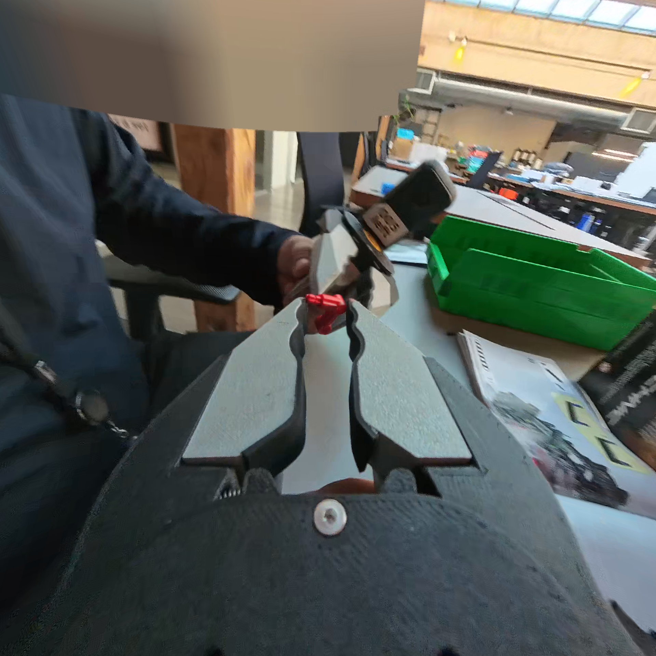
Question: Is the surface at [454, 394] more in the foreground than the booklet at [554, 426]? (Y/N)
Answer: Y.

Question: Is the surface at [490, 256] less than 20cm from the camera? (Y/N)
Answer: N.

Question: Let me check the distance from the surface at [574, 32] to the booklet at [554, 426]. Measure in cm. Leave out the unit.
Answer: 806.2

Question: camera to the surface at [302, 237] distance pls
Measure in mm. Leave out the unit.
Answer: 300

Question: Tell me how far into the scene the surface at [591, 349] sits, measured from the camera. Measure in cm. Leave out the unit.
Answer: 41.0

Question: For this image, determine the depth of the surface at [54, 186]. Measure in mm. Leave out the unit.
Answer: 207

